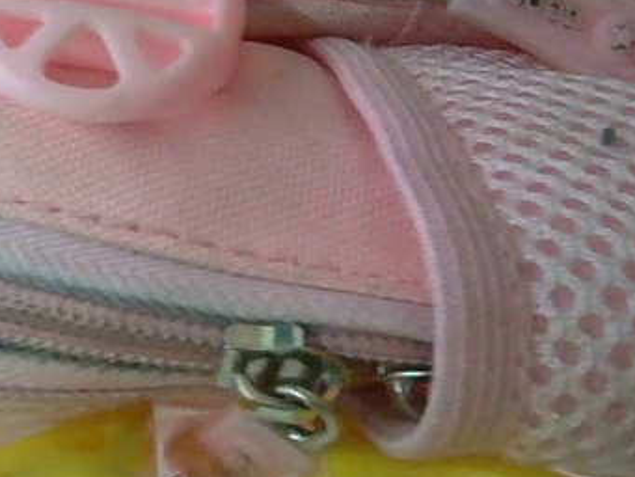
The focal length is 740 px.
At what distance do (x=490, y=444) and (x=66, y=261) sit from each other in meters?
0.044

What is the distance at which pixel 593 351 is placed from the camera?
72 mm

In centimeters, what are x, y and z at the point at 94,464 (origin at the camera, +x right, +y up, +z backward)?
(-2.2, -2.2, -7.3)

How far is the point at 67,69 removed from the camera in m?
0.069

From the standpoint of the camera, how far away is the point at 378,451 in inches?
3.07

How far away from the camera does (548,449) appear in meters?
0.079

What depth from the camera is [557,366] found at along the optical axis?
0.072 metres

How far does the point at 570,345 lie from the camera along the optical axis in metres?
0.072

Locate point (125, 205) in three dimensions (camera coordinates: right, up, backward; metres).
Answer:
(-0.019, 0.003, -0.069)

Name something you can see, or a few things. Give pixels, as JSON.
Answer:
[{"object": "metal slider", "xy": [280, 379]}, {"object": "student bag", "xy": [172, 159]}]

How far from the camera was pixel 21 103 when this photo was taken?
67 millimetres

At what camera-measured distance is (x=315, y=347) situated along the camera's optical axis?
80mm

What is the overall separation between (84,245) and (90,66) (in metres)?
0.018
